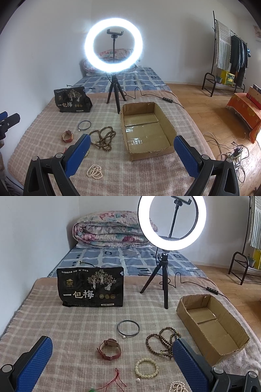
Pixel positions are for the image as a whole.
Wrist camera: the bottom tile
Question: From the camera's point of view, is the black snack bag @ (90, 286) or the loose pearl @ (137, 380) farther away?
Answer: The black snack bag

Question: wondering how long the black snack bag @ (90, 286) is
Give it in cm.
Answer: ~23.6 centimeters

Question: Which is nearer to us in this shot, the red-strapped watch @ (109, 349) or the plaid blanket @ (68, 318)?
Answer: The red-strapped watch

